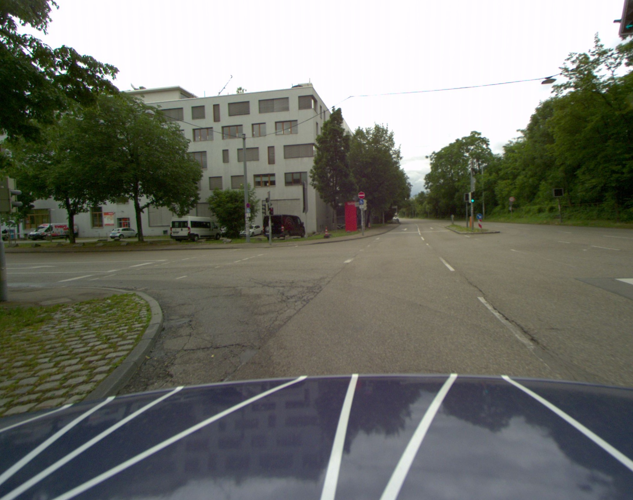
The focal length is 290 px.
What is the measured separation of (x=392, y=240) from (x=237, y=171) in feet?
103

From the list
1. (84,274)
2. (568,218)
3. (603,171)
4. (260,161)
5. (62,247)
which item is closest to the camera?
(84,274)

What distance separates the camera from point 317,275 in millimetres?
9782

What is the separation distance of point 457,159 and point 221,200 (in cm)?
5593

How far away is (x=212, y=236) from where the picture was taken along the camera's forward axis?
31985 millimetres

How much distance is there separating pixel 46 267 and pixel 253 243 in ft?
38.8

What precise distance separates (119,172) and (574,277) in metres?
30.5

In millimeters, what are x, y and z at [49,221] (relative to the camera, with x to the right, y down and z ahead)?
(-43991, -5166, 55505)

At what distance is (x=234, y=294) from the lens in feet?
26.3

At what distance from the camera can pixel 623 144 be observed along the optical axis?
49.7 ft

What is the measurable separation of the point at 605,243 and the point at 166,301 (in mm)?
16465

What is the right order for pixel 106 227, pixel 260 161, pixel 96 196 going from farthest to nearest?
pixel 106 227 → pixel 260 161 → pixel 96 196

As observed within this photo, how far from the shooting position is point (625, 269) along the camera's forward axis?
6.31 metres

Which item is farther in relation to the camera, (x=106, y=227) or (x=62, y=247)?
(x=106, y=227)

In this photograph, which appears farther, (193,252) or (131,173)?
(131,173)

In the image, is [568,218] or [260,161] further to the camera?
[260,161]

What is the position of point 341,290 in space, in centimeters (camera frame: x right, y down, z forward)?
(68, 100, 736)

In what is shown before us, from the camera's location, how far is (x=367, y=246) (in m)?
17.1

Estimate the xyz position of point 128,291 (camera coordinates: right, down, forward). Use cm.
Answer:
(-563, 122, 996)

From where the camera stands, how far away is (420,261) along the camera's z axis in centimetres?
1025

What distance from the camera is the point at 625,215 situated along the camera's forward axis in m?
17.2

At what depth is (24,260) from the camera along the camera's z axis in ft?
76.9

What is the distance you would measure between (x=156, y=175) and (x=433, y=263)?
88.1 ft
